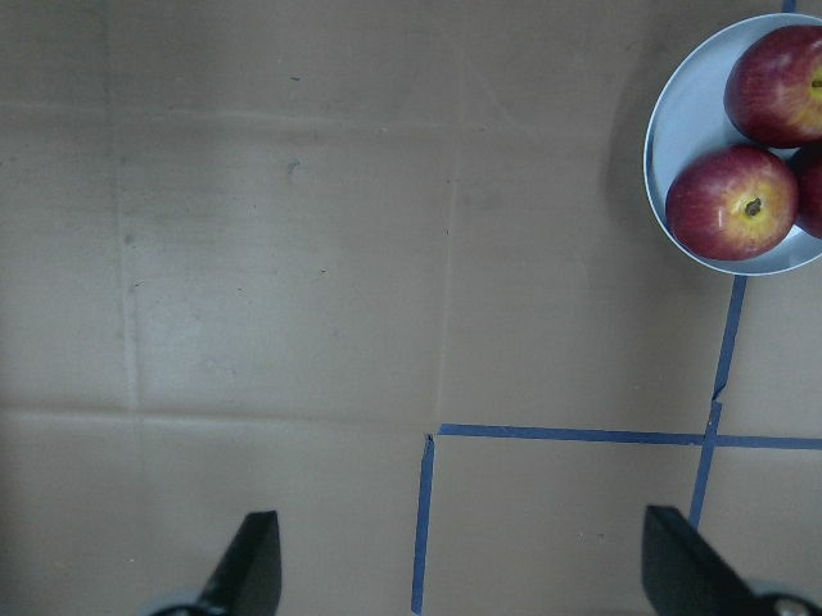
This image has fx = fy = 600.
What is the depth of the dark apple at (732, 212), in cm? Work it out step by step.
Physical size ≈ 7.6 cm
Edge pixels: (732, 145), (732, 259)
Size in pixels = 259 - 145 = 114 px
Distance = focal length * physical size / size in pixels = 600 * 7.6 / 114 = 40.0 cm
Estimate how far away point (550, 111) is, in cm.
43.6
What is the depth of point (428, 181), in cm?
44.7
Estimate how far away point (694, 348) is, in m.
0.484
